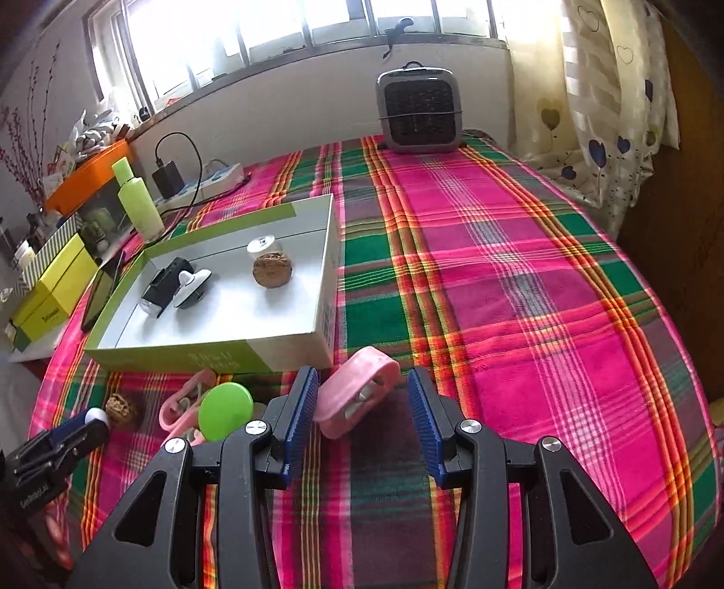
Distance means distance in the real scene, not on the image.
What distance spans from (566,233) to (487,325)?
0.143 meters

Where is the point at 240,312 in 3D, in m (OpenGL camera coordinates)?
(-0.091, -0.006, -0.199)

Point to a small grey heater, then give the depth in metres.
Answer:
[419,111], 0.309 metres

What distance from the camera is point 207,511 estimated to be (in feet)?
0.339

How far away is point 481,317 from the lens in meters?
0.158

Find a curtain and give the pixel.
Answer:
(605, 103)

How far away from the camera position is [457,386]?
134mm

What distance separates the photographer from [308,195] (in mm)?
312

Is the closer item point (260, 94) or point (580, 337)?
point (580, 337)

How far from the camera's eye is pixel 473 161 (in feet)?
1.054

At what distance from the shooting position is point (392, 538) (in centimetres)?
9.0

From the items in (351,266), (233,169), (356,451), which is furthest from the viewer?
(233,169)

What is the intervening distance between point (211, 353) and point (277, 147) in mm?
560

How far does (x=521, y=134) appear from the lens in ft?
1.546

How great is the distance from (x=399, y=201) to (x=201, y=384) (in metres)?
0.236

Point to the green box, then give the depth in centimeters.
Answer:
[181,357], 14.8 centimeters

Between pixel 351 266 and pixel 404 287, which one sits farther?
pixel 351 266

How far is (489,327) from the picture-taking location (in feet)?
0.502

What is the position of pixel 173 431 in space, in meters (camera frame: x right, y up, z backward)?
(-0.107, -0.073, -0.121)

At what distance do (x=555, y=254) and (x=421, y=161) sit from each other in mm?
232
